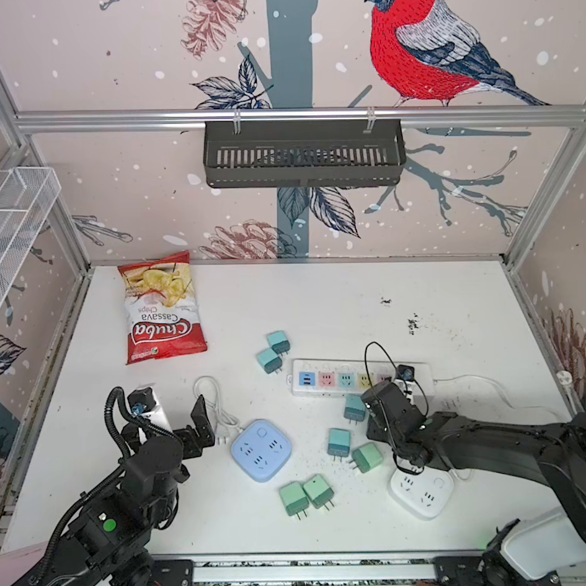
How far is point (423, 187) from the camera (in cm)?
110.9
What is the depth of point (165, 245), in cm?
124.0
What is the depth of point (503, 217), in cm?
117.6
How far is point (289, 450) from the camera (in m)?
0.877
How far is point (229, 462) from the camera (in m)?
0.881
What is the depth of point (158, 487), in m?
0.589
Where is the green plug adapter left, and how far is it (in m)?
(293, 494), 0.835 m
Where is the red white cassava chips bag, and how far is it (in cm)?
(163, 320), 106.3 cm
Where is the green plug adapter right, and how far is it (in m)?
(320, 494), 0.820 m
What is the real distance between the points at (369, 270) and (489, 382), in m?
0.418
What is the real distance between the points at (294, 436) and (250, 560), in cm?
23.3
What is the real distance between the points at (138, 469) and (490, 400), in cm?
74.3
